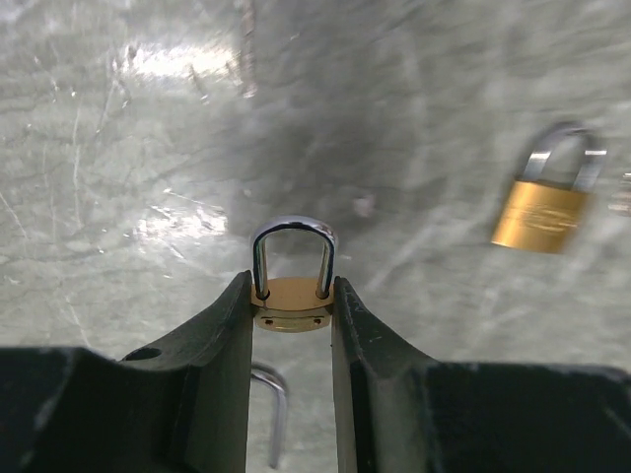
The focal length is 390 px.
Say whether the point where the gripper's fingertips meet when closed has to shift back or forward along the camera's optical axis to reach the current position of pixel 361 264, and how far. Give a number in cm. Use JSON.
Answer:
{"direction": "forward", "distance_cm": 3.7}

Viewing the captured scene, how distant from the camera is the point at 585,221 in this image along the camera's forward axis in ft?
0.617

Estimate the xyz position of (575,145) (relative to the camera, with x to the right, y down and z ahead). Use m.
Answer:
(0.116, -0.042, 0.170)

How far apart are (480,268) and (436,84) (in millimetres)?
94

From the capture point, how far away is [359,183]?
0.552 ft

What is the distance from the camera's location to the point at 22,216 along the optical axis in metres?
0.160

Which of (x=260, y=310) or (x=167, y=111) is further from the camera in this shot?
(x=167, y=111)

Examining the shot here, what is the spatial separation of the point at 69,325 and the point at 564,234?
0.238 meters

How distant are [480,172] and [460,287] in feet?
0.198

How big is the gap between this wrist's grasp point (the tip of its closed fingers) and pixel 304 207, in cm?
3.8

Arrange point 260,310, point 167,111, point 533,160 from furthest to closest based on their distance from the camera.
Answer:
point 533,160
point 167,111
point 260,310

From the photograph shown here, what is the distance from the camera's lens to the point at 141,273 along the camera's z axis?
0.579ft

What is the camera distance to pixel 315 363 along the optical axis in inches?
8.28

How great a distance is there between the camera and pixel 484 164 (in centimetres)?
17.0

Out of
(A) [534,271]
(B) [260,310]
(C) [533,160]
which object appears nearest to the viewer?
(B) [260,310]

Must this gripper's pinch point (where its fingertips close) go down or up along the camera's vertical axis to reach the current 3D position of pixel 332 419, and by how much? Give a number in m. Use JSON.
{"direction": "down", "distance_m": 0.091}

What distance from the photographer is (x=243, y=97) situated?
0.148 metres

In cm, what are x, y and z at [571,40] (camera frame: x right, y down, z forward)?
(10.2, -7.8, 15.1)

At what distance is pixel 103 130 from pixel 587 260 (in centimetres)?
23.6

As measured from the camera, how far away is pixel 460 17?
14.3 cm

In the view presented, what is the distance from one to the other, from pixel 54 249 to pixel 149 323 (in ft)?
0.176

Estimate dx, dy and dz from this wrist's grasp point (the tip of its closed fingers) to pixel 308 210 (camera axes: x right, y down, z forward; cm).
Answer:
(0.3, -3.0, 2.2)

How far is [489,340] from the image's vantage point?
21.6 centimetres

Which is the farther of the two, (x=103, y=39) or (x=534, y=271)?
(x=534, y=271)

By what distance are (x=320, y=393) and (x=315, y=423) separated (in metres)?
0.025

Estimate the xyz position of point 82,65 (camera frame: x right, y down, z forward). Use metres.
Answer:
(-0.084, -0.063, 0.138)

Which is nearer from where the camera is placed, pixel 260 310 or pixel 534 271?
pixel 260 310
